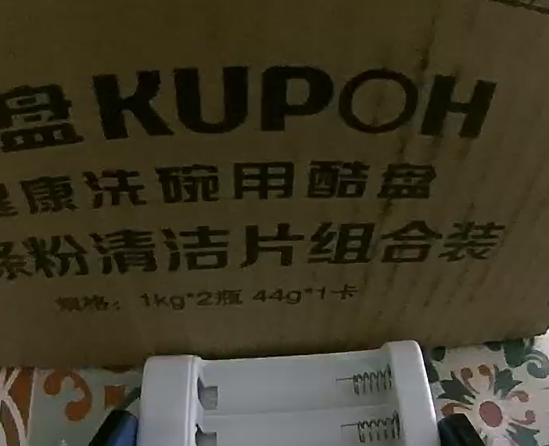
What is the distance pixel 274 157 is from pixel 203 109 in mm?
15

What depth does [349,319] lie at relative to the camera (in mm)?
121

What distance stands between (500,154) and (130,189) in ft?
0.23

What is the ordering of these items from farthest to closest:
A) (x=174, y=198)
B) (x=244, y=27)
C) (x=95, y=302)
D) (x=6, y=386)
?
(x=6, y=386) > (x=95, y=302) > (x=174, y=198) > (x=244, y=27)

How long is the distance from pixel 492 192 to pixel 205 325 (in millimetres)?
75

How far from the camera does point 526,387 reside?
5.21 inches

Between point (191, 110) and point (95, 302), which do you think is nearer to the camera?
point (191, 110)

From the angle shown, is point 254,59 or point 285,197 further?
point 285,197

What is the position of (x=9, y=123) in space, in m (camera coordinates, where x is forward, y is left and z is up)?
(0.071, 0.044, 0.018)

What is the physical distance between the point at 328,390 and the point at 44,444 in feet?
0.27

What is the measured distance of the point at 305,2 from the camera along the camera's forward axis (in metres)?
0.06

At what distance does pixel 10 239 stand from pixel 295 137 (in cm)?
6.2

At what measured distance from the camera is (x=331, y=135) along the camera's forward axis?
0.265 ft

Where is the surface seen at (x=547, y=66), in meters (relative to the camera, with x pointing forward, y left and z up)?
(0.071, -0.046, 0.029)

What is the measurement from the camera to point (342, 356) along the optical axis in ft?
0.40

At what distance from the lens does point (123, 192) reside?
0.280ft

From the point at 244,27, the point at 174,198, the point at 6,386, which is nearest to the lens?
the point at 244,27

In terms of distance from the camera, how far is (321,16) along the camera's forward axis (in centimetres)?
6.6

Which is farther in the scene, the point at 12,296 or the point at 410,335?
the point at 410,335

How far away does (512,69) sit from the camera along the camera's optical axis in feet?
0.24

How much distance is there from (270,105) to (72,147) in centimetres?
3.4

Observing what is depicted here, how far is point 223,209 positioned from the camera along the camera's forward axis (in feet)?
0.30

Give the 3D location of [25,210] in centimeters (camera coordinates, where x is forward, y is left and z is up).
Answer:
(8.5, 4.8, 0.4)
